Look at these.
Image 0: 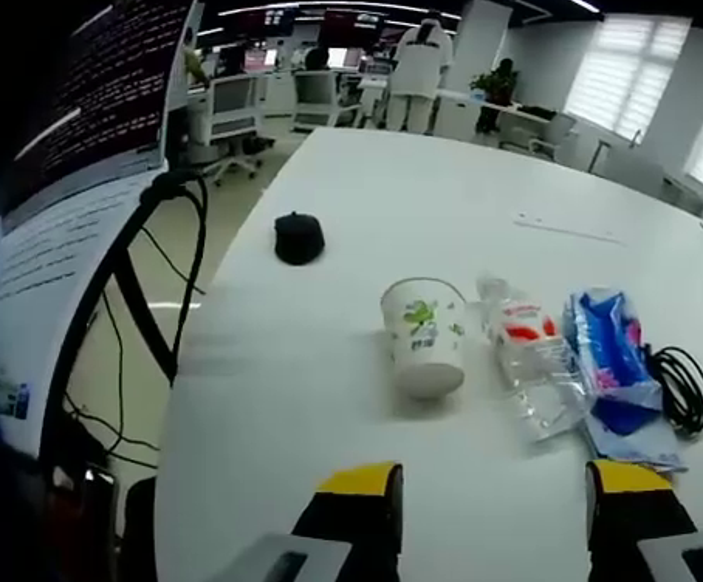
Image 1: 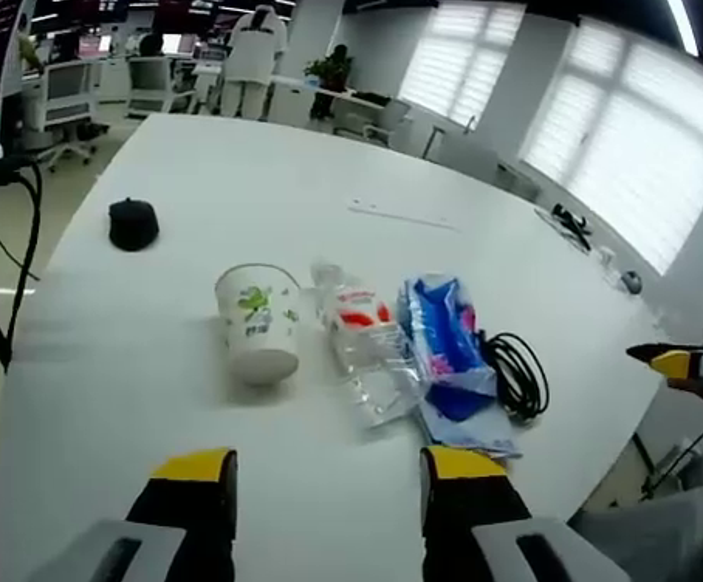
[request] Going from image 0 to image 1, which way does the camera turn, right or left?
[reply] right
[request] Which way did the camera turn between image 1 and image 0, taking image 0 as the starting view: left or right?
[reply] right
